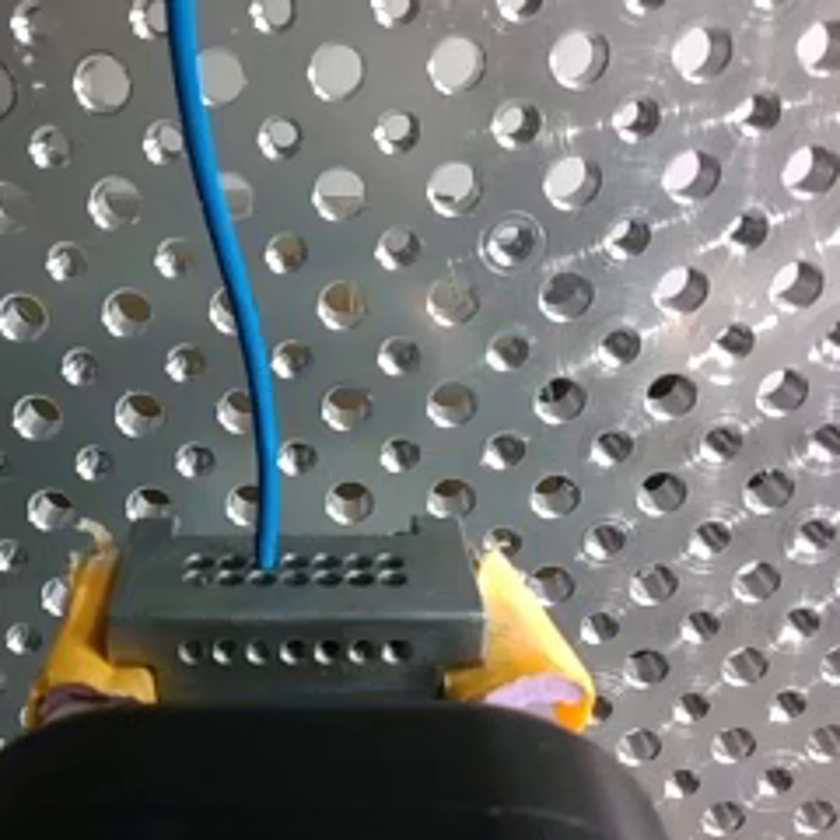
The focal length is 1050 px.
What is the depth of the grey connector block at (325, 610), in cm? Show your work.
Actual span ≈ 4.3 cm
Endpoints: (110, 610), (481, 610)
Span in pixels = 481 − 110 = 371 px
Depth = focal length × actual span / span in pixels = 1050 × 4.3 / 371 = 12.2 cm
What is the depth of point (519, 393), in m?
0.20
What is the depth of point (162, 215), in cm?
18.9
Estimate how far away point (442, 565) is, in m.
0.13
